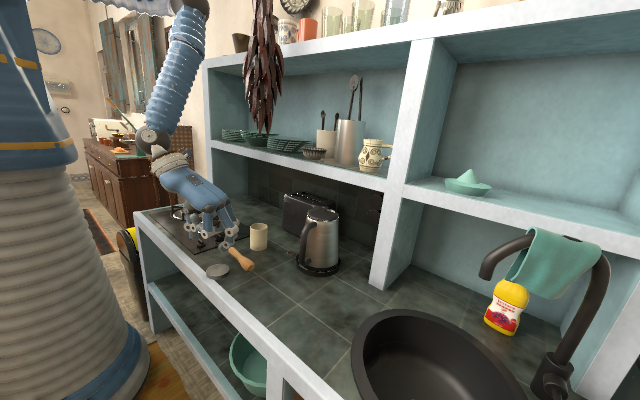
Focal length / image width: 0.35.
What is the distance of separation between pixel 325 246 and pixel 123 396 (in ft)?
3.708

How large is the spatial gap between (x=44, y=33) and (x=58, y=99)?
34.55 inches

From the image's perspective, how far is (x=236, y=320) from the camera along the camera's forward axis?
0.690 m

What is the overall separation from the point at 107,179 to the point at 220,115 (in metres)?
2.107

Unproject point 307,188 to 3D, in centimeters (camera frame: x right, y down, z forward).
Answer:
(-7.0, -6.4, 133.4)

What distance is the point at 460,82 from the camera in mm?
800

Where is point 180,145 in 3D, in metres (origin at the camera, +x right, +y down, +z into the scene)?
(-1.231, -0.481, 2.106)

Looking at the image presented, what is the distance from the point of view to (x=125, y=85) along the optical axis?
3.164 metres

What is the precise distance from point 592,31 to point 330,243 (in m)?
0.822

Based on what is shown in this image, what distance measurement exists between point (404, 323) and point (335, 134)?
30.43 inches

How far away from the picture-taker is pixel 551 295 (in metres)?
0.453

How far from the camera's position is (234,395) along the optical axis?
857mm

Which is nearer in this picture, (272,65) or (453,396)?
(453,396)

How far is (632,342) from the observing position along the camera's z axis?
0.480 m

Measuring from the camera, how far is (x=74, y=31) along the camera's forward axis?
3624 millimetres

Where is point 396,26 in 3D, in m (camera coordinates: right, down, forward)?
(0.211, -0.478, 0.657)

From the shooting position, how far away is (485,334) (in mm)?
692

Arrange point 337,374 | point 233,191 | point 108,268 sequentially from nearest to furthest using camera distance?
point 337,374 < point 233,191 < point 108,268

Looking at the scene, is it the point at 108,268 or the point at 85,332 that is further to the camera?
the point at 108,268

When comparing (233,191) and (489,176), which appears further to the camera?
(233,191)

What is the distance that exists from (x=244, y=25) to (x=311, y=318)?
5.449 ft

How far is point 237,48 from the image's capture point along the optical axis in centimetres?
119.8

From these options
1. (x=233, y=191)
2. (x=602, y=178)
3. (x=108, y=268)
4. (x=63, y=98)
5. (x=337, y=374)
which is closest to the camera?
(x=337, y=374)
